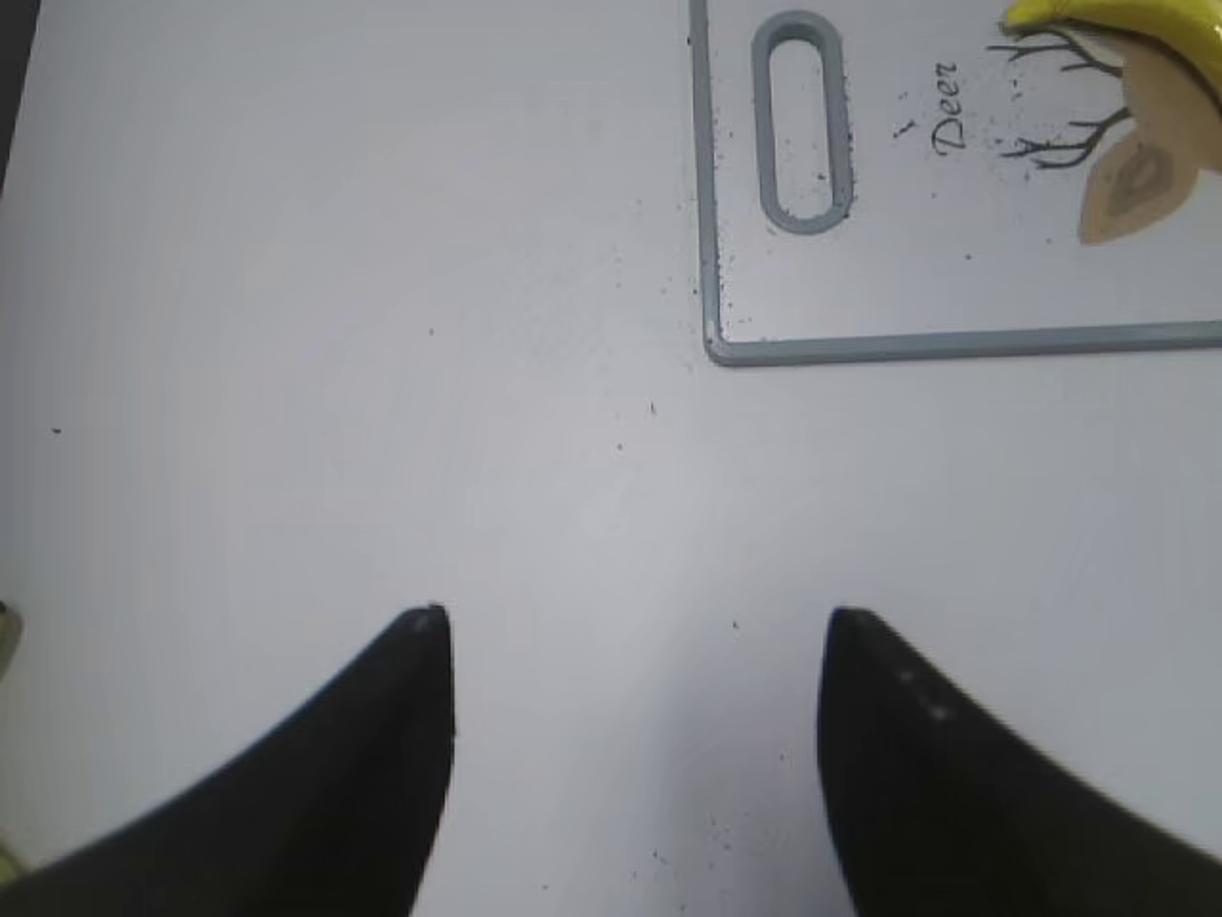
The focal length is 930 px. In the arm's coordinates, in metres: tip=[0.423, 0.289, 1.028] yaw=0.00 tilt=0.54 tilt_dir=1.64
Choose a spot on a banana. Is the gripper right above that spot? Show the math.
Banana: pixel (1186, 27)
Going straight down, the gripper lands at: (649, 626)
Error right in the picture ≈ 0.224 m
Error up in the picture ≈ 0.248 m
Picture right, in the arm's axes = (cos(yaw), sin(yaw)) = (cos(0.00), sin(0.00)) = (1.000, 0.000)
Picture up, in the arm's axes = (-sin(yaw), cos(yaw)) = (0.000, 1.000)
Move = error right × picture right + error up × picture up = 0.224 × (1.000, 0.000) + 0.248 × (0.000, 1.000) = (0.224, 0.248) m
Target = tip + move = (0.423, 0.289) + (0.224, 0.248) = (0.647, 0.537) m
Length of the move = √(0.224² + 0.248²) = 0.334 m
Lined up (within 0.02 m)? 0.334 ≥ 0.02, so no
